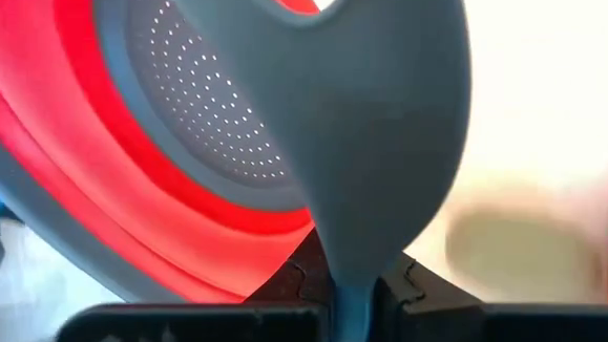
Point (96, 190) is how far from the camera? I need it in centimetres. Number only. 18.2
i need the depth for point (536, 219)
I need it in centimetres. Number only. 20.6
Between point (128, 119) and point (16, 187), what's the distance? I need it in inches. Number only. 2.4
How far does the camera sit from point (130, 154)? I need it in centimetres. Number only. 18.6
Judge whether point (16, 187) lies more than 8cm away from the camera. yes
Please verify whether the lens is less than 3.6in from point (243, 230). no
